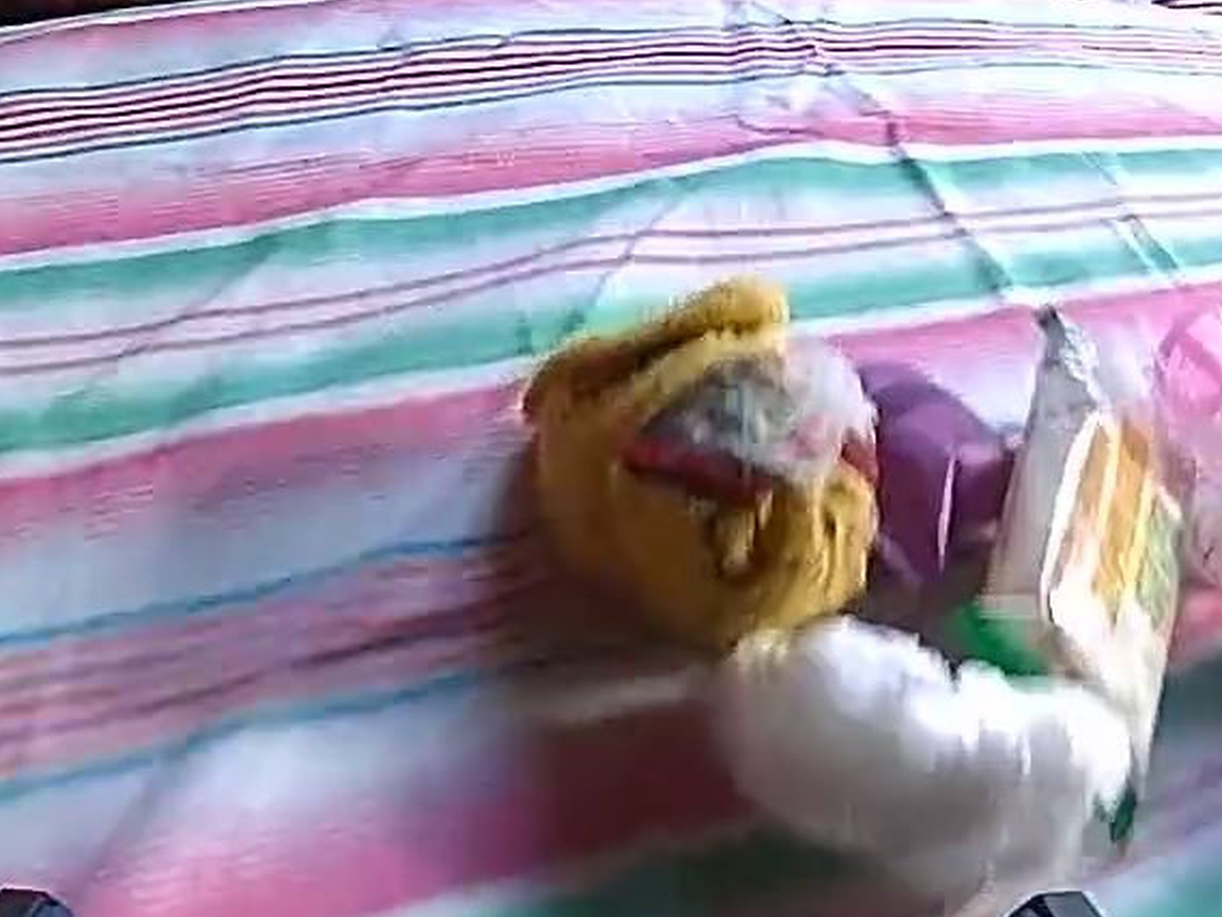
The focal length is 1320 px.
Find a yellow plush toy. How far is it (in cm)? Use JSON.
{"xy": [702, 455], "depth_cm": 22.3}
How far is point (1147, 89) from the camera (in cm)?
45.0
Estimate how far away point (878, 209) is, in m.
0.36
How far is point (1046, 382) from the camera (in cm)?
28.7
